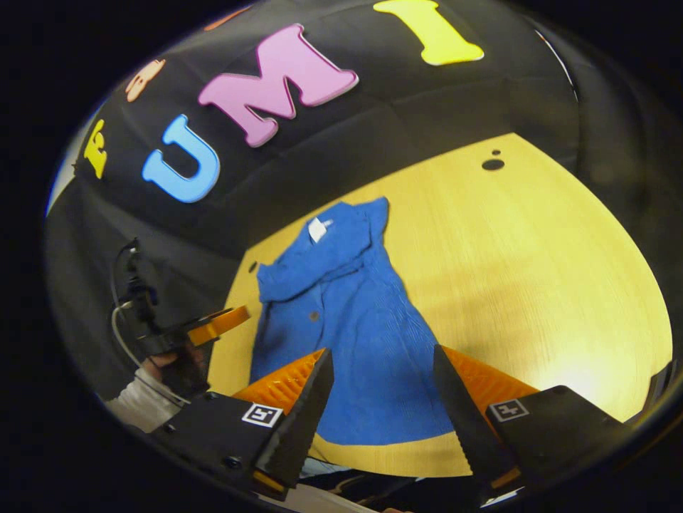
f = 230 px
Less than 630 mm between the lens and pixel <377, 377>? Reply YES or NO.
YES
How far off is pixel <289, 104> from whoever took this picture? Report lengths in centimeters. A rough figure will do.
43 cm or so.
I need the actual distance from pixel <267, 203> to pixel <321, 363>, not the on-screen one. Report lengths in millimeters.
I'd say 713 mm.
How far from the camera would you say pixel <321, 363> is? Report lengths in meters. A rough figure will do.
I'd say 0.13 m.
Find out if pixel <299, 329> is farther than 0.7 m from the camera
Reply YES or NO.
NO
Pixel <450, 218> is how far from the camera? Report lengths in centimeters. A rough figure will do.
About 38 cm.
